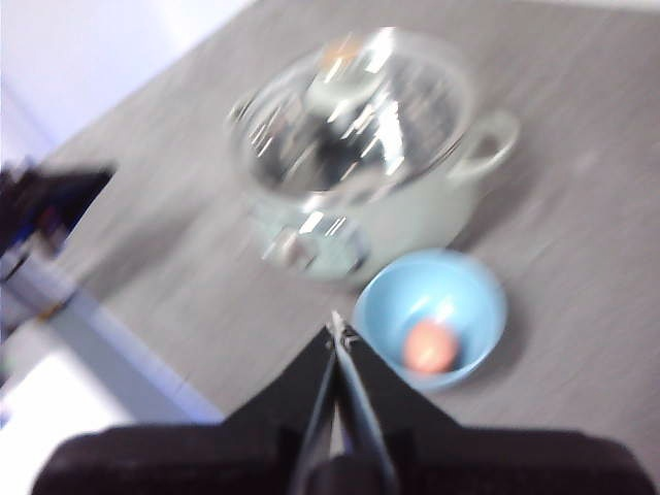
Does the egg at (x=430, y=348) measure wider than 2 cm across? yes
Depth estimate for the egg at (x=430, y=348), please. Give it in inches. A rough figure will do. roughly 15 in
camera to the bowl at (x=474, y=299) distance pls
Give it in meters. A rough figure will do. roughly 0.42 m
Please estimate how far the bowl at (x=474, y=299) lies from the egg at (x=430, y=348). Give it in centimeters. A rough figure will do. roughly 7 cm
